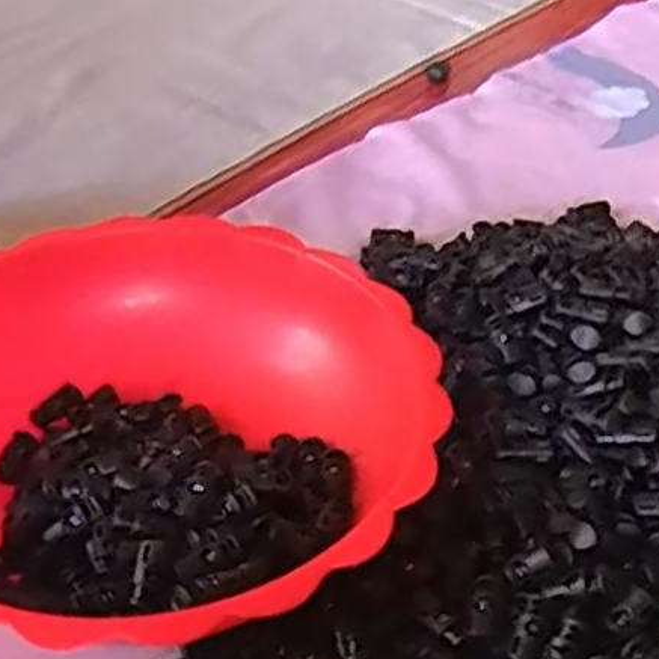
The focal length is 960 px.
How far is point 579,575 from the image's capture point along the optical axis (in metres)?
0.360

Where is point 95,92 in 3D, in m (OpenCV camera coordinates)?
(-0.180, -0.177, 0.766)

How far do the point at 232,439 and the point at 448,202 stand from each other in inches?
10.49

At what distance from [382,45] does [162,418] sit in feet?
1.583

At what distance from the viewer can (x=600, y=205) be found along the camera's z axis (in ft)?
2.093

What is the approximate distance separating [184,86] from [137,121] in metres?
0.061

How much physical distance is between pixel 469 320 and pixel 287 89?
340mm

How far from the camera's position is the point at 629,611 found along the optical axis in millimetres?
344

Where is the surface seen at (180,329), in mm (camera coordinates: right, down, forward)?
(-73, 2, 472)

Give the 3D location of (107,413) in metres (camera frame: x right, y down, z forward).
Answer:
(-0.106, 0.042, 0.458)

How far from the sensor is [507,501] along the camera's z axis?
15.64 inches

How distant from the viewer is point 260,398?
458 millimetres

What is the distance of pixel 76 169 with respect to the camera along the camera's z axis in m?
0.666

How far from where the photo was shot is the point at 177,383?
0.478 m

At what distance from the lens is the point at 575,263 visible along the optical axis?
1.690ft

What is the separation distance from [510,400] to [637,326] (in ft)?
0.238

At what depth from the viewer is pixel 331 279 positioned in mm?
459
